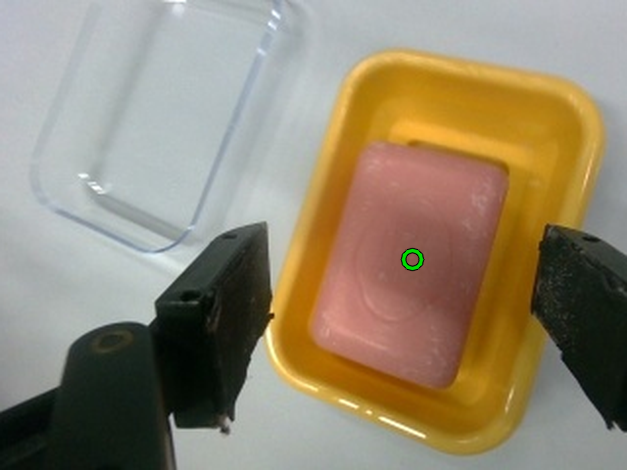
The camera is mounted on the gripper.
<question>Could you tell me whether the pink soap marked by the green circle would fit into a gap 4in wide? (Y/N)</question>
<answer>Y</answer>
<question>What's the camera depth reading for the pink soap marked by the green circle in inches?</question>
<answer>5.6</answer>
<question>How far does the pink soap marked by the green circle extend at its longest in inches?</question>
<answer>3.1</answer>
